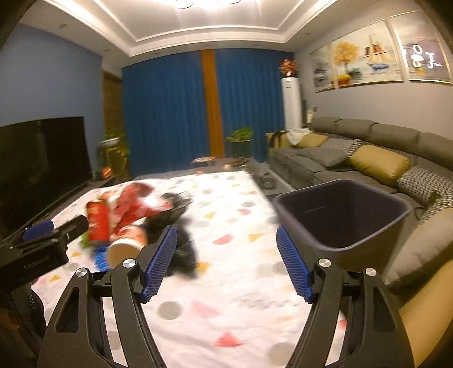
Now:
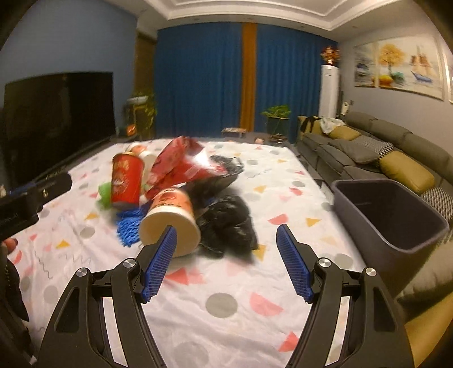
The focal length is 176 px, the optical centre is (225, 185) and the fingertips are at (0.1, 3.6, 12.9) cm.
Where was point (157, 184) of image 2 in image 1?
[119, 224]
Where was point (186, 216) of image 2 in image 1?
[136, 245]
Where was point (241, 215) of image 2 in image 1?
[181, 241]
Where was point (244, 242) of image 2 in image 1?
[183, 262]
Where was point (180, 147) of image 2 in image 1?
[132, 192]
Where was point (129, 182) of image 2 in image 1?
[100, 224]
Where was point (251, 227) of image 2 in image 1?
[191, 249]
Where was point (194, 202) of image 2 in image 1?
[150, 233]
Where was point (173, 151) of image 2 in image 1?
[128, 196]
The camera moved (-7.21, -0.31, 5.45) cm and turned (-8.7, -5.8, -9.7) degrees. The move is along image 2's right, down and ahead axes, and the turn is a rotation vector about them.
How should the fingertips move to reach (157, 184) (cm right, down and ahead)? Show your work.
In image 1: (119, 224)
Lens distortion: too large to triangulate
Depth ≈ 24.8 cm
Right of the camera ≈ -10.2 cm
Down from the camera ≈ 0.0 cm
From the fingertips = (right, down, depth) - fingertips = (-10.2, 0.0, 24.8) - (0.1, 3.6, 12.9) = (-10.3, -3.6, 11.9) cm
Between the fingers? no
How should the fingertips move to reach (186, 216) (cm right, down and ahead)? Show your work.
In image 1: (136, 245)
Lens distortion: too large to triangulate
Depth ≈ 18.3 cm
Right of the camera ≈ -4.3 cm
Down from the camera ≈ 3.4 cm
From the fingertips = (right, down, depth) - fingertips = (-4.3, 3.4, 18.3) - (0.1, 3.6, 12.9) = (-4.4, -0.2, 5.4) cm
Between the fingers? no
